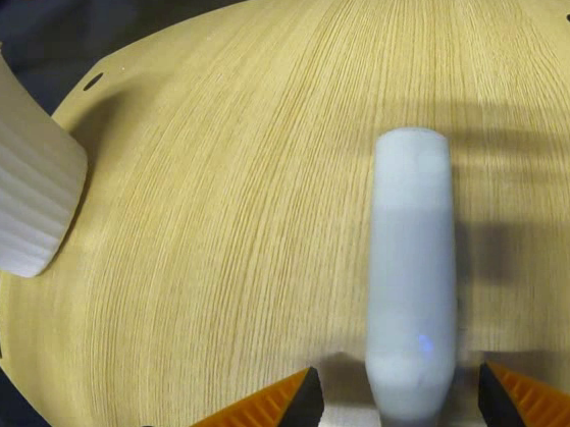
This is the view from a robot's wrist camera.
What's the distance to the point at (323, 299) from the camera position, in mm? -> Approximately 159 mm.
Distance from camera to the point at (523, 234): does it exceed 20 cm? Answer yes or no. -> no
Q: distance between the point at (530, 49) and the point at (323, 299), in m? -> I'd say 0.28 m.
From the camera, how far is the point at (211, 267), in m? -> It's about 0.19 m away.
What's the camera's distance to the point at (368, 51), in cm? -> 24 cm.
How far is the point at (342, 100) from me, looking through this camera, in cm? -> Its depth is about 22 cm.
